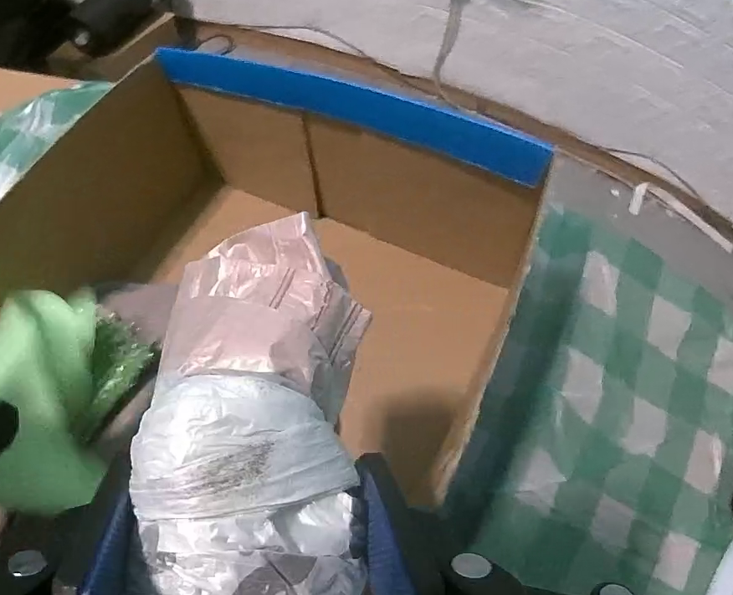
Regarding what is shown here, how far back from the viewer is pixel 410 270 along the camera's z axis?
0.299 meters

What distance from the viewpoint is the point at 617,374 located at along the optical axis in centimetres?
27.2

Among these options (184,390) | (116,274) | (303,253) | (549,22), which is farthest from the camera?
(549,22)

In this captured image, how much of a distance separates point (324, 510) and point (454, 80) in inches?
36.13

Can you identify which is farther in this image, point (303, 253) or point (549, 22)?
point (549, 22)

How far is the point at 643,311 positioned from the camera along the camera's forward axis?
11.44 inches

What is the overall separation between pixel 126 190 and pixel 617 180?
0.842 metres

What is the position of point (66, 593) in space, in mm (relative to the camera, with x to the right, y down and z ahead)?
(-42, 44, 57)

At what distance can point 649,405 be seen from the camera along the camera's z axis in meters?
0.270

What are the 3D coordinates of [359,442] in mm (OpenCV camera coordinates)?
(-2, 72, 252)

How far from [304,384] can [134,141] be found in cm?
22.8

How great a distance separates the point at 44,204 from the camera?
0.221m

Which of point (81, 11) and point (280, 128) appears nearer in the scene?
point (280, 128)

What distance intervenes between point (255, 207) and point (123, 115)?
0.106 metres

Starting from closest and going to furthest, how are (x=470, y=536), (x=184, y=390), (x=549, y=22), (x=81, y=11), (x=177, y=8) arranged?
(x=184, y=390)
(x=470, y=536)
(x=549, y=22)
(x=81, y=11)
(x=177, y=8)

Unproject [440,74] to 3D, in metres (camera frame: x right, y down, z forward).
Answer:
(0.152, -0.404, 0.885)

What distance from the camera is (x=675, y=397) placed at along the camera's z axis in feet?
0.900

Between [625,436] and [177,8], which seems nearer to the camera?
[625,436]

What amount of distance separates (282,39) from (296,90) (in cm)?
84.8

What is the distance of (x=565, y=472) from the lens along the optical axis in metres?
0.243

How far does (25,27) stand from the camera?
0.742 metres

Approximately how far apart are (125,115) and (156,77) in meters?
0.031

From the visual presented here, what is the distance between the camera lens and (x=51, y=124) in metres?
0.360
